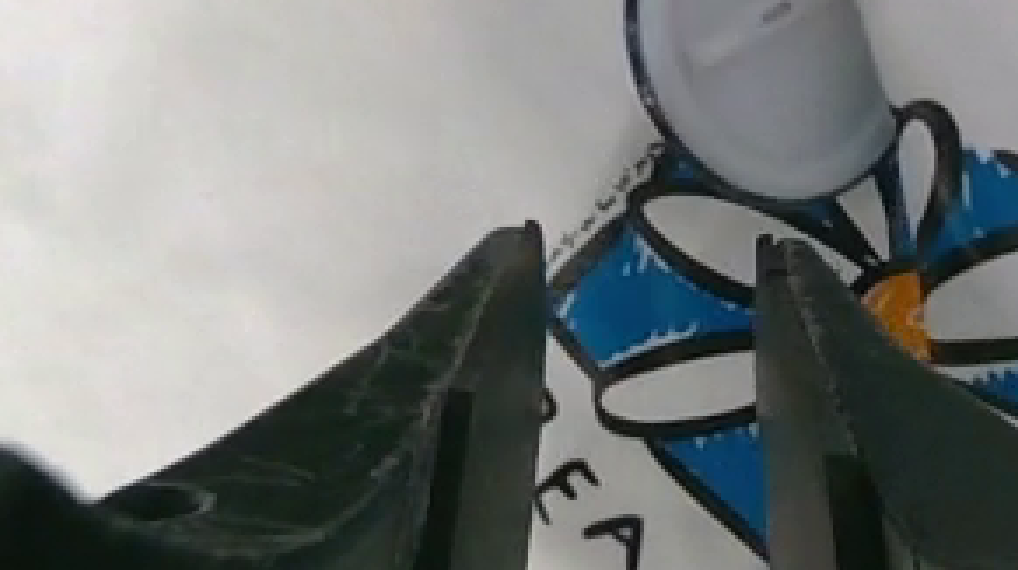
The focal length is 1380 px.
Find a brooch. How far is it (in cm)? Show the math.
Position in the image: (753, 57)
Opposite edges: (630, 62), (857, 21)
Span in pixels = √((857 - 630)² + (62 - 21)²) = 231 px
Physical span ≈ 2.9 cm
Distance from the camera = focal length × physical span / span in pixels = 1380 × 2.9 / 231 = 17.3 cm
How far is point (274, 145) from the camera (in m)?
0.192
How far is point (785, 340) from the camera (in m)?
0.109
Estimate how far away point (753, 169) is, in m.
0.173
